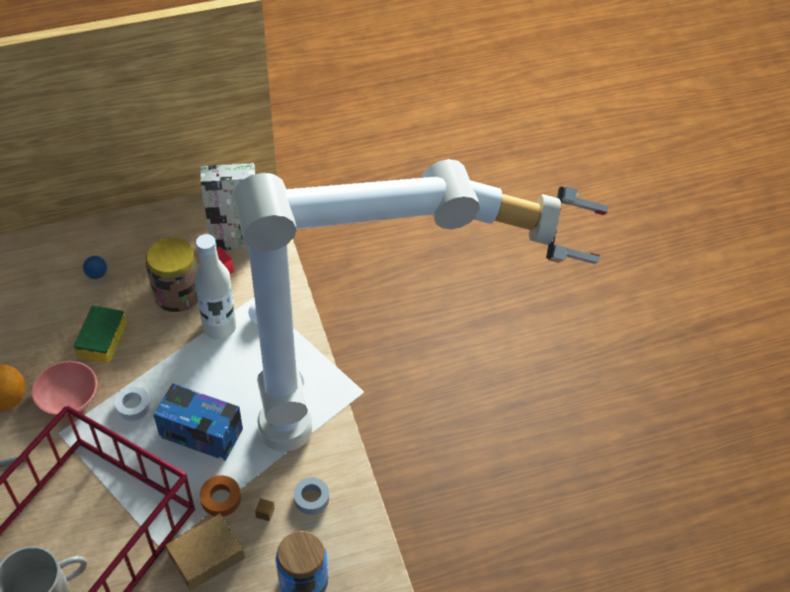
How much distance separates the camera from the surface at (195, 542)?
1) 171 centimeters
2) 521 centimeters
3) 299 centimeters
4) 98 centimeters
=> 1
is the bowl at (64, 387) closer than 93 centimeters to the camera
1) No
2) Yes
=> 1
How far away from the viewer does the bottle at (213, 291) sit?
1) 378 centimeters
2) 188 centimeters
=> 2
Depth reading at the surface at (356, 406)?
1) 283 centimeters
2) 130 centimeters
=> 1
Which is the more faraway one, the surface at (91, 338) or the surface at (69, 559)?
1) the surface at (91, 338)
2) the surface at (69, 559)
=> 1
Depth to the box at (223, 203), please.
1) 337 centimeters
2) 120 centimeters
3) 201 centimeters
=> 3
Does the camera see the surface at (30, 500) from a shorter distance than the surface at (365, 426)?
1) Yes
2) No
=> 1
Where along the depth axis is the surface at (379, 433), counting from the camera?
1) 278 centimeters
2) 97 centimeters
3) 164 centimeters
=> 1
